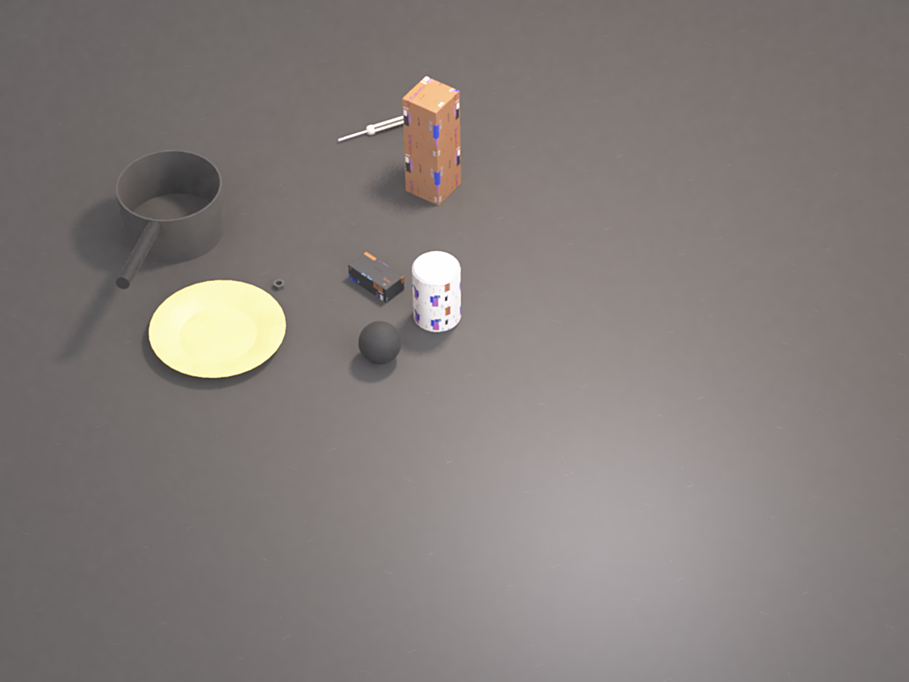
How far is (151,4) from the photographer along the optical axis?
4.625 m

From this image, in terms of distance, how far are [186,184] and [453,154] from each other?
442mm

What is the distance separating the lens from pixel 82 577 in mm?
3706

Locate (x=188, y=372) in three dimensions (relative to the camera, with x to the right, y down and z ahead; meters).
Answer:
(-0.406, 0.048, 3.962)

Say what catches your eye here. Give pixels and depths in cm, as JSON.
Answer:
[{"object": "box", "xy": [376, 277], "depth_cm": 408.3}]

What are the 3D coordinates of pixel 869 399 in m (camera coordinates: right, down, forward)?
(0.630, 0.089, 3.925)

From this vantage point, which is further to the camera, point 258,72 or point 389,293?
point 258,72

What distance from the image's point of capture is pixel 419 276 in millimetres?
3970

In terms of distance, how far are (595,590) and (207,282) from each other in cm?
85.5

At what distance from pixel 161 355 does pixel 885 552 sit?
1141 millimetres

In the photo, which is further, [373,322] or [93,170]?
[93,170]

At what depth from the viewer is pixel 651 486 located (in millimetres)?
3810

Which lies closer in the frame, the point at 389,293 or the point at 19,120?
the point at 389,293

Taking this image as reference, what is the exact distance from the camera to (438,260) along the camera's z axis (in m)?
3.994

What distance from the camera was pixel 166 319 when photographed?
405.0 centimetres

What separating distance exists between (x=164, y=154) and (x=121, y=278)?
1.075ft

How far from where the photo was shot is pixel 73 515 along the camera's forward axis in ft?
12.424

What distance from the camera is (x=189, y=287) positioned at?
4.092 m
